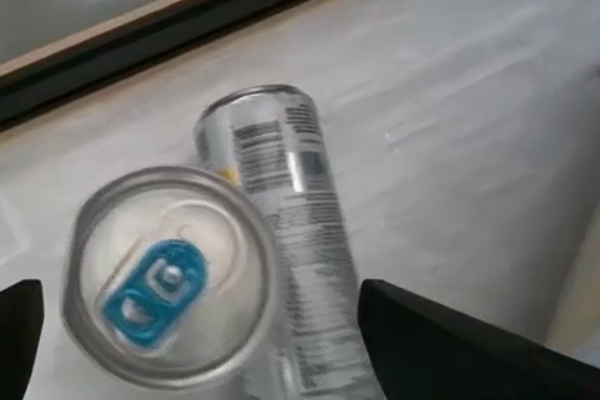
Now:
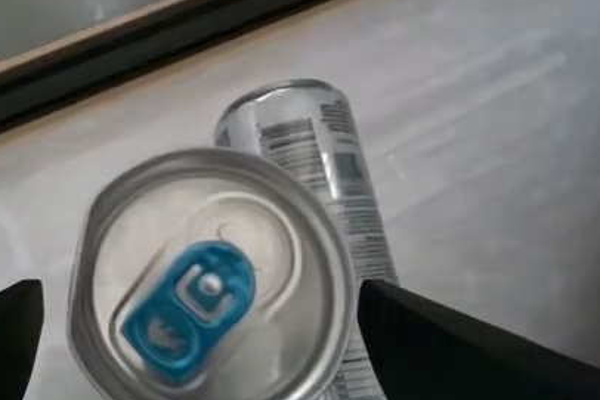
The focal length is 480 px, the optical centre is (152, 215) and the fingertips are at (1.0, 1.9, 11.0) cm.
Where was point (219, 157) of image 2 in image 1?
[181, 172]
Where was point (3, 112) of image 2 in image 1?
[2, 114]
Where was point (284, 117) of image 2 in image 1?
[254, 119]
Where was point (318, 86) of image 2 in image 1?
[285, 90]
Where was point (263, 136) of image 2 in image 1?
[236, 137]
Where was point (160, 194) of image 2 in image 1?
[133, 202]
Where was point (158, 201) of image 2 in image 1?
[132, 208]
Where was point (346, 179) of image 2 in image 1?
[309, 175]
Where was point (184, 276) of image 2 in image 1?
[151, 267]
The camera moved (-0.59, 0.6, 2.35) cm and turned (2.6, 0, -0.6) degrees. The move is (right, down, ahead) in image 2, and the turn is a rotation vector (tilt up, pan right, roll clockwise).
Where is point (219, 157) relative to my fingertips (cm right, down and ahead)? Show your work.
Match in image 1: (181, 172)
Lens distortion: small
Corrected for the turn = (181, 172) rotated by (-2.6, 0, 0.6) degrees = (181, 194)
Disparity in x = 181 − 219 = -38 px
Pixels from centre = 181 − 152 = 29 px
Depth = (focal length × move right − pixels from centre × move ahead) ÷ disparity = (480 × (-0.59) − 29 × 2.35) ÷ (-38) = (-283.2 − 68.15) ÷ (-38) = -351.35 ÷ (-38) = 9.2 cm
Right of the camera = (x − centre x) × depth ÷ focal length = (219 − 152) × 9.2 ÷ 480 = 1.3 cm
Down from the camera = (y − centre y) × depth ÷ focal length = (157 − 215) × 9.2 ÷ 480 = -1.1 cm
From the fingertips = (right, down, depth) − fingertips = (1.3, -1.1, 9.2) − (1.0, 1.9, 11.0) = (0.3, -3.0, -1.8) cm
Is that point where the fingertips would close? no
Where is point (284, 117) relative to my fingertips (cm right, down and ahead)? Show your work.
Match in image 1: (254, 119)
Lens distortion: small
Corrected for the turn = (254, 119) rotated by (-2.6, 0, 0.6) degrees = (254, 143)
Disparity in x = 254 − 284 = -30 px
Pixels from centre = 254 − 152 = 102 px
Depth = (focal length × move right − pixels from centre × move ahead) ÷ disparity = (480 × (-0.59) − 102 × 2.35) ÷ (-30) = (-283.2 − 239.7) ÷ (-30) = -522.9 ÷ (-30) = 17.4 cm
Right of the camera = (x − centre x) × depth ÷ focal length = (284 − 152) × 17.4 ÷ 480 = 4.8 cm
Down from the camera = (y − centre y) × depth ÷ focal length = (117 − 215) × 17.4 ÷ 480 = -3.6 cm
From the fingertips = (right, down, depth) − fingertips = (4.8, -3.6, 17.4) − (1.0, 1.9, 11.0) = (3.8, -5.5, 6.4) cm
Is that point where the fingertips would close? no
